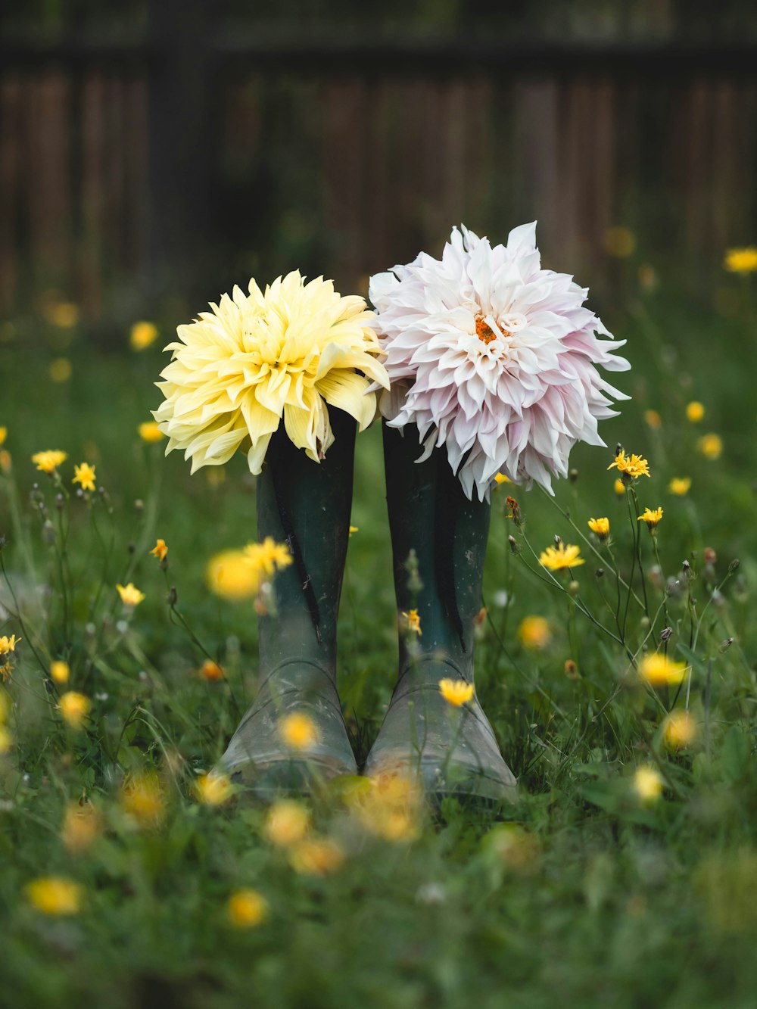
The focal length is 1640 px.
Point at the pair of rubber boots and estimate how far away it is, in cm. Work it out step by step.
Location: (314, 618)
Endpoints: (350, 418), (375, 775)
Apparent size = sqrt((375 - 350)**2 + (775 - 418)**2) = 358 px
Physical size ~ 28.5 cm
Depth = focal length * physical size / apparent size = 1640 * 28.5 / 358 = 130.6 cm
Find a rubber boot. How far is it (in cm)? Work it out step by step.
Location: (300, 621)
Endpoints: (285, 790), (333, 409)
Apparent size = sqrt((333 - 285)**2 + (790 - 409)**2) = 384 px
Physical size ~ 30.6 cm
Depth = focal length * physical size / apparent size = 1640 * 30.6 / 384 = 130.7 cm
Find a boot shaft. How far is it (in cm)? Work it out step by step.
Location: (310, 541)
Endpoints: (298, 660), (332, 408)
Apparent size = sqrt((332 - 298)**2 + (660 - 408)**2) = 254 px
Physical size ~ 20.3 cm
Depth = focal length * physical size / apparent size = 1640 * 20.3 / 254 = 131.1 cm
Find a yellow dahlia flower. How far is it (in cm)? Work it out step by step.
Location: (269, 372)
Endpoints: (159, 421), (372, 319)
Apparent size = sqrt((372 - 159)**2 + (421 - 319)**2) = 236 px
Physical size ~ 18.1 cm
Depth = focal length * physical size / apparent size = 1640 * 18.1 / 236 = 125.8 cm
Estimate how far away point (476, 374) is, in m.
1.228
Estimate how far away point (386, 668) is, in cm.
157.0
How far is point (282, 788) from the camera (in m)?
1.215
